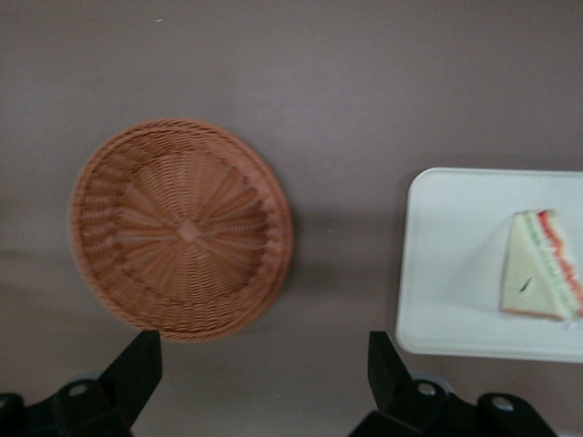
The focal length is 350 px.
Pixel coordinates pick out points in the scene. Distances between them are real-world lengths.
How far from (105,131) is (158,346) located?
0.43 meters

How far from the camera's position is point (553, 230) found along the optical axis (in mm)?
457

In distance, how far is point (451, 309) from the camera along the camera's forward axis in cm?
49.9

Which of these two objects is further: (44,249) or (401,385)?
(44,249)

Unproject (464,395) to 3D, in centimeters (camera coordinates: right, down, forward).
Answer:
(25.4, 25.7, 52.4)

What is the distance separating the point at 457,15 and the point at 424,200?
9.11 inches

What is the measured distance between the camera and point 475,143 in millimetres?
458

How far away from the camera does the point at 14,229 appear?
1.717 ft

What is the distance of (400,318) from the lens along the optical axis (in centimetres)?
50.5

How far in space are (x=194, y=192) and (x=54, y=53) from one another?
0.27 metres

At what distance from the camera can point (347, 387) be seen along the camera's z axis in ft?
1.75

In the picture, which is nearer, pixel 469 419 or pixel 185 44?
pixel 469 419

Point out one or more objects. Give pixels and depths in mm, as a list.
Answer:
- cream tray [455, 274]: 489 mm
- round woven basket [183, 228]: 491 mm
- sandwich [539, 266]: 447 mm

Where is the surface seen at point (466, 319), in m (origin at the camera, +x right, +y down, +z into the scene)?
(0.246, 0.136, 0.500)

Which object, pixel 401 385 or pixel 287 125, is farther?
pixel 287 125

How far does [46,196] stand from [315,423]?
0.53 metres

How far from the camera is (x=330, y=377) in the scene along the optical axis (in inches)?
20.96

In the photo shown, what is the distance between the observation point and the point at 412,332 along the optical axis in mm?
508
